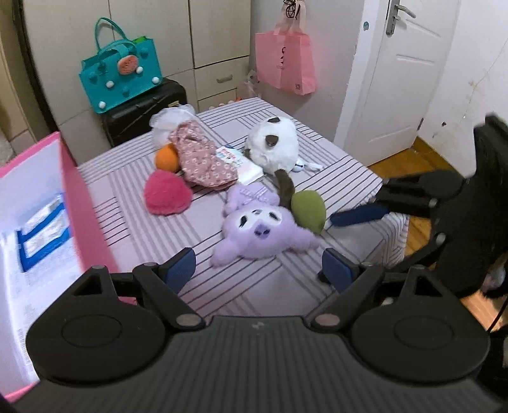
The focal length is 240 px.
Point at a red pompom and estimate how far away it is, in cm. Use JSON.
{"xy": [168, 195], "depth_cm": 26.5}
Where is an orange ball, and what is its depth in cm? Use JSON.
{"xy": [166, 158], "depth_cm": 30.9}
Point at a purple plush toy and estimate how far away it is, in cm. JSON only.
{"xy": [258, 228], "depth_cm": 23.4}
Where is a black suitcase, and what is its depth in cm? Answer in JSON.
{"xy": [126, 121], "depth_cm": 74.9}
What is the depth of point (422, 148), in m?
1.434
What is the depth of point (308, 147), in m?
0.389
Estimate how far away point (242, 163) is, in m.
0.322
